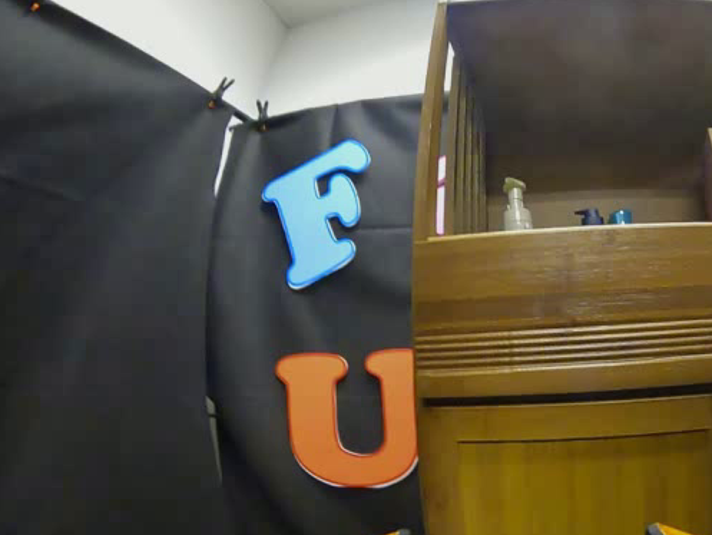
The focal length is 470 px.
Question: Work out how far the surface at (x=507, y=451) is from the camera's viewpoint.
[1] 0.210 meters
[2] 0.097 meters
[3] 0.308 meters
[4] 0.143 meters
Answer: 3

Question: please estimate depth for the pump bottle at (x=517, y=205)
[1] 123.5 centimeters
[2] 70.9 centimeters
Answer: 2

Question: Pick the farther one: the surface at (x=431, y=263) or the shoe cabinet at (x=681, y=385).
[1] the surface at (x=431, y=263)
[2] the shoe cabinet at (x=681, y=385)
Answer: 1

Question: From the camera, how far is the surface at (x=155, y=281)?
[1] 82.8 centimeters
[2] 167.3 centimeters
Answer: 1

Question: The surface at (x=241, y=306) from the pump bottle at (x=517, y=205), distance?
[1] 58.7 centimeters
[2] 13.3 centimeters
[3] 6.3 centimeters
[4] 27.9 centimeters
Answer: 1

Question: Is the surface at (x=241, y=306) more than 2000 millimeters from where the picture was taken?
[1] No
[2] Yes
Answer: 1

